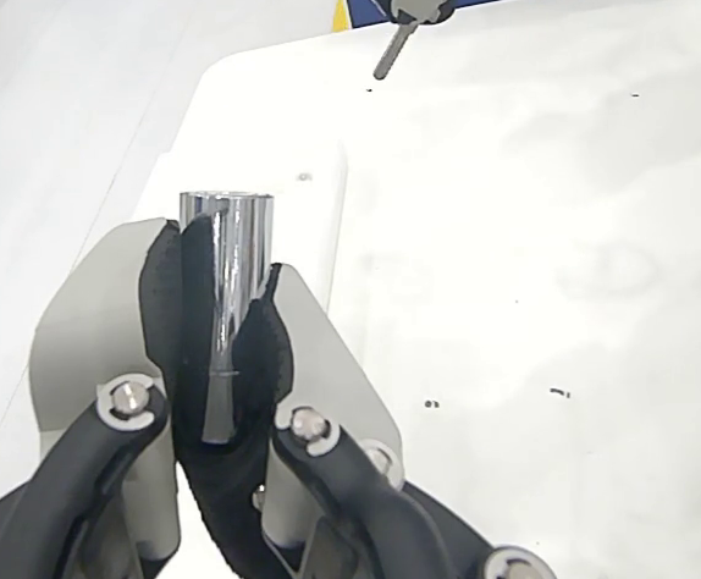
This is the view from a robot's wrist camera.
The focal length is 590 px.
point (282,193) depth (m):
0.549
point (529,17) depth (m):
0.702
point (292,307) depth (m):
0.113
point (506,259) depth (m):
0.496
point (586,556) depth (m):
0.354
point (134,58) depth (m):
2.171
